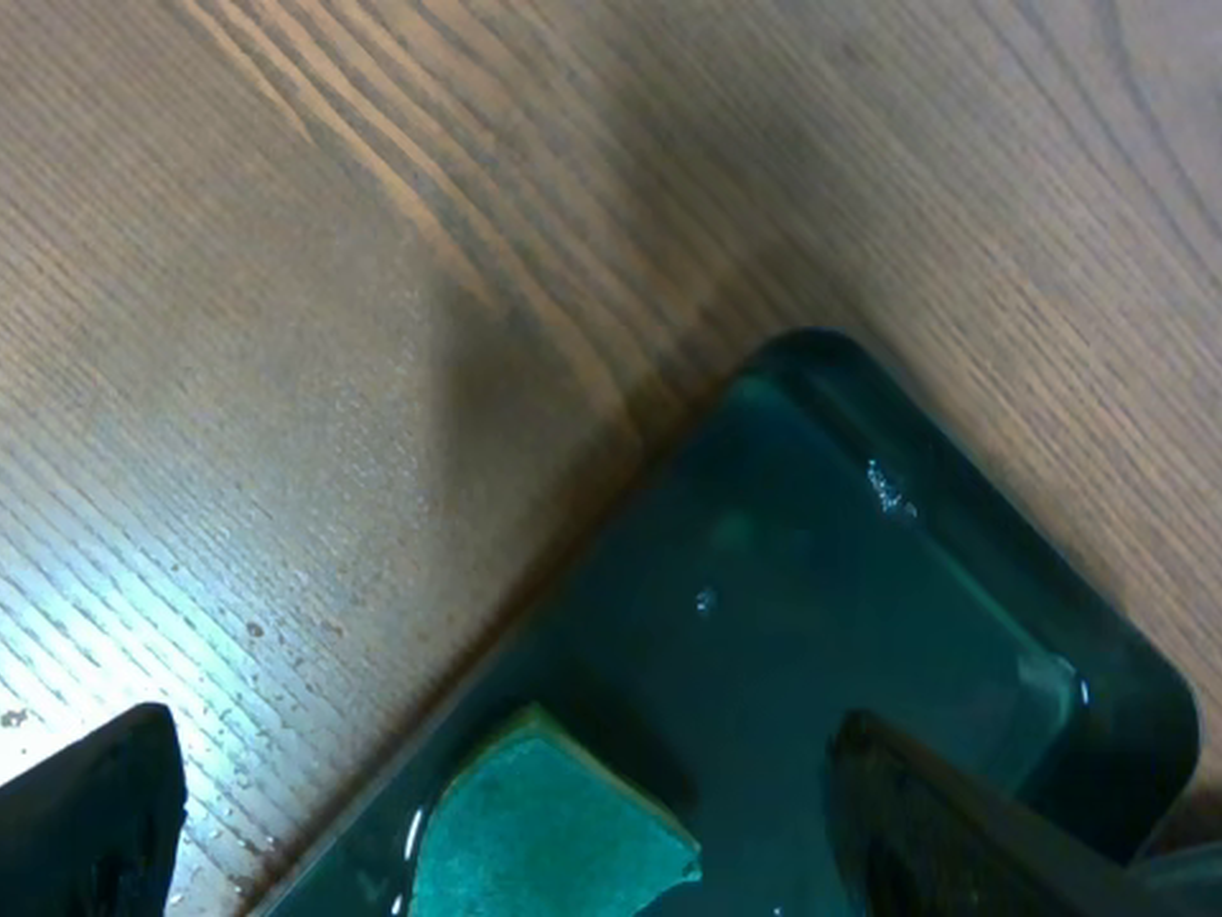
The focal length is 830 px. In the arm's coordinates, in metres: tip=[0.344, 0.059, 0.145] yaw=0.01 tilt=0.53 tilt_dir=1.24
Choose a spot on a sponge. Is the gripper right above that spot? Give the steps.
Sponge: pixel (553, 841)
Going straight down, the gripper lands at: (398, 592)
Gap right in the image ≈ 0.041 m
Gap up in the image ≈ -0.064 m
Image right, in the arm's axes = (cos(yaw), sin(yaw)) = (cos(0.01), sin(0.01)) = (1.000, 0.010)
Image up, in the arm's axes = (-sin(yaw), cos(yaw)) = (-0.010, 1.000)
Move = gap right · image right + gap up · image up = 0.041 · (1.000, 0.010) + (-0.064) · (-0.010, 1.000) = (0.042, -0.064) m
Target = tip + move = (0.344, 0.059) + (0.042, -0.064) = (0.386, -0.005) m
Length of the move = √(0.042² + (-0.064)²) = 0.077 m
Lined up (within 0.02 m)? 0.077 ≥ 0.02, so no
